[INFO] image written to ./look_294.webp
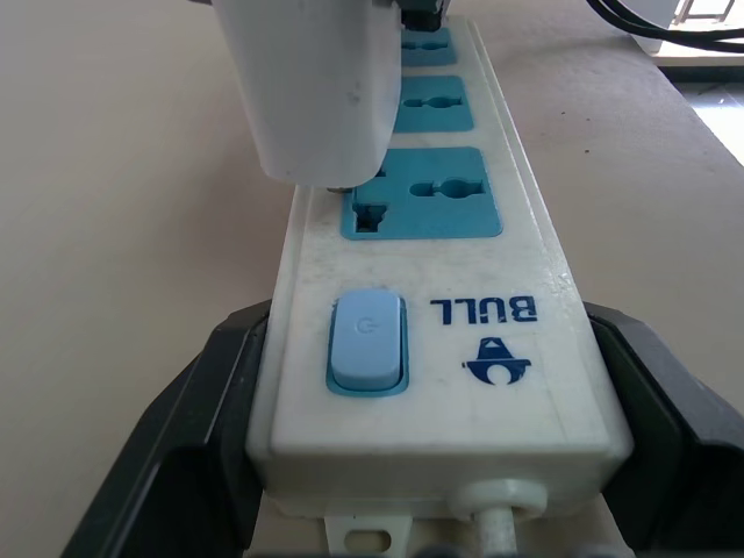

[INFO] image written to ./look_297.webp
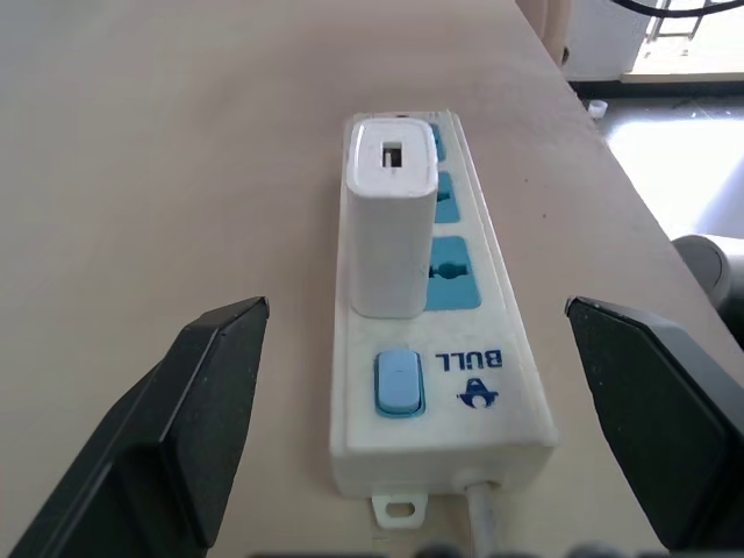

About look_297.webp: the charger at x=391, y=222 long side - 6 centimeters
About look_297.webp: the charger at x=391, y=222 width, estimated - 2 centimeters
